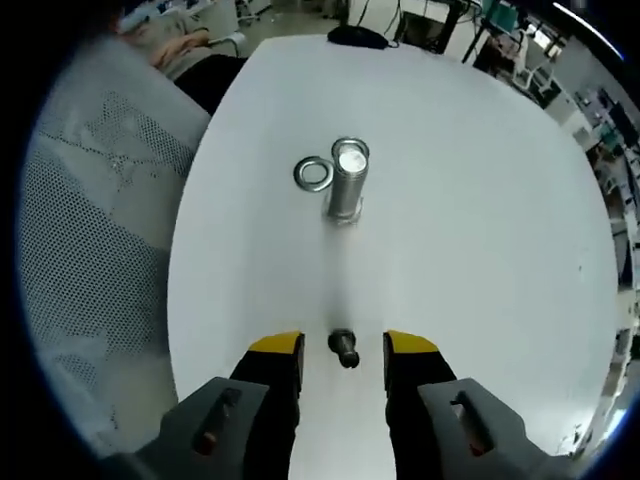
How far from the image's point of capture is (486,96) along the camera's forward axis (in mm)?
248

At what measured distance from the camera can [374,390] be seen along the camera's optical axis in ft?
0.426

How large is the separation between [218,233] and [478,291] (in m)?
0.232

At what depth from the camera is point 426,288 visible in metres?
0.154

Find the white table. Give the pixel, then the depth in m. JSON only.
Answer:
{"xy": [480, 220], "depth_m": 0.173}

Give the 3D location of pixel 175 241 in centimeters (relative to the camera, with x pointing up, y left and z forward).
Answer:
(-0.1, 14.6, 15.3)

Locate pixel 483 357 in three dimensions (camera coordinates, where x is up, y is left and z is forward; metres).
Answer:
(-0.109, -0.138, 0.137)

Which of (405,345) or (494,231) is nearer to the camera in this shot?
(405,345)

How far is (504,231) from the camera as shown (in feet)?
0.565

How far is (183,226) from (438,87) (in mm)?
379

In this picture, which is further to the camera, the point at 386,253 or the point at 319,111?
the point at 319,111

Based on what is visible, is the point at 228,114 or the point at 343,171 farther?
the point at 228,114

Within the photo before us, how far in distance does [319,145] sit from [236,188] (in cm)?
8.6

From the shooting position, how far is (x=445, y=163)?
0.617 ft

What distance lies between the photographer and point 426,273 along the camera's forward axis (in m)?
0.157

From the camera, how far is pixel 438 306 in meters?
0.150

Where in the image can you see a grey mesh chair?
(91, 251)

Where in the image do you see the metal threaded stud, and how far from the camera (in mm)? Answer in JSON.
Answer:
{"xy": [346, 187], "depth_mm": 118}

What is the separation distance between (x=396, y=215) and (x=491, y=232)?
108mm

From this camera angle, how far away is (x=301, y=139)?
18.6 cm

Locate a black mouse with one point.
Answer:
(355, 35)
